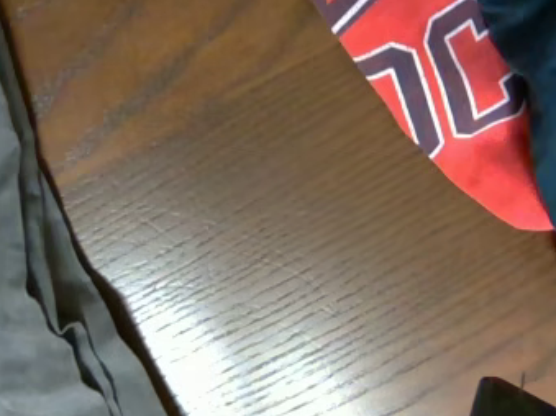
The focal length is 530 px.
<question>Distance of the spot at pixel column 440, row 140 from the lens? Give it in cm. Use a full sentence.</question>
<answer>The camera is separated from the spot at pixel column 440, row 140 by 21.1 cm.</answer>
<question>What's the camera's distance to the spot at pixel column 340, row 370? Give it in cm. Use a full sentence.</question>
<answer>From where the picture was taken, the spot at pixel column 340, row 370 is about 24.3 cm away.</answer>
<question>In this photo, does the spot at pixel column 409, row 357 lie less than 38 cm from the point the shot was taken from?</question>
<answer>Yes</answer>
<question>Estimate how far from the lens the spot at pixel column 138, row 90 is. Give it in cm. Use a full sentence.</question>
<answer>The range from the camera to the spot at pixel column 138, row 90 is 19.6 cm.</answer>
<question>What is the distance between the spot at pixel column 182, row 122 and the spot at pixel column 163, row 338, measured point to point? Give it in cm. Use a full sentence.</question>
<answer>The spot at pixel column 182, row 122 and the spot at pixel column 163, row 338 sit about 9.4 cm from each other.</answer>
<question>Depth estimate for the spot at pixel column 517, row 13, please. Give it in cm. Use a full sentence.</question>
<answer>The spot at pixel column 517, row 13 is at a depth of 18.7 cm.</answer>
